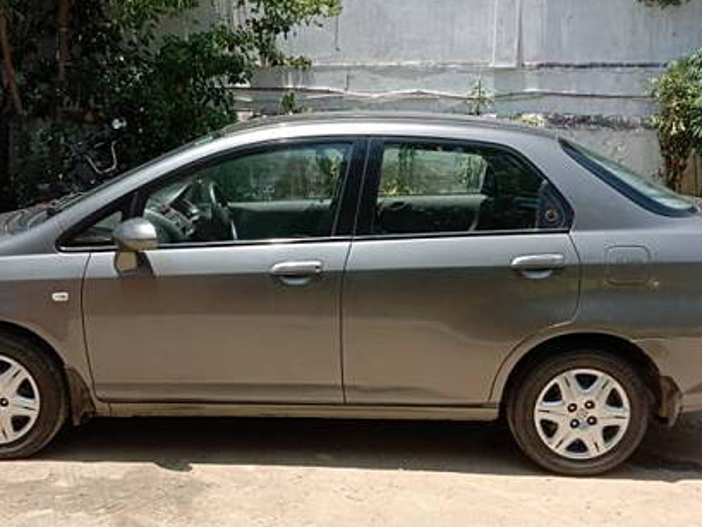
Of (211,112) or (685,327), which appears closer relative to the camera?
(685,327)

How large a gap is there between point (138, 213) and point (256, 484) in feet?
4.55

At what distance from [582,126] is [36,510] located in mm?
8123

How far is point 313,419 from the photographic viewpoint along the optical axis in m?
5.29

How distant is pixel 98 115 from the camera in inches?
384

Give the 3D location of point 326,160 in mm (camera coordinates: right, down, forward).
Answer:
(-115, -490, 4574)

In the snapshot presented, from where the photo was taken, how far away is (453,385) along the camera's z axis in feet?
14.7

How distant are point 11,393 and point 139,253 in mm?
927

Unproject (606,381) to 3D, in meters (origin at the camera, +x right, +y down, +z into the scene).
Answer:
(1.18, 0.55, 4.46)

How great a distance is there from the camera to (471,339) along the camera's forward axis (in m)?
4.41

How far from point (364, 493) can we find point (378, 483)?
131 millimetres

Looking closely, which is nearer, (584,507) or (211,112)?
(584,507)

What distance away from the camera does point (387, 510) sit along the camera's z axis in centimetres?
419

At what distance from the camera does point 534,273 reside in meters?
4.38

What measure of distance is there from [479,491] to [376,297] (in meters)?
1.01

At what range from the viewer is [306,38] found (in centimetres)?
1047

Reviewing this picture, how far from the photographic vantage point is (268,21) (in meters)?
9.75

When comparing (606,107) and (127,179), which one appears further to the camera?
(606,107)

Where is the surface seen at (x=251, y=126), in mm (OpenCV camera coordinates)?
(-498, -686, 4799)

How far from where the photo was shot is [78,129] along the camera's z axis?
31.6ft

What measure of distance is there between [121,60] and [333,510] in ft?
22.9
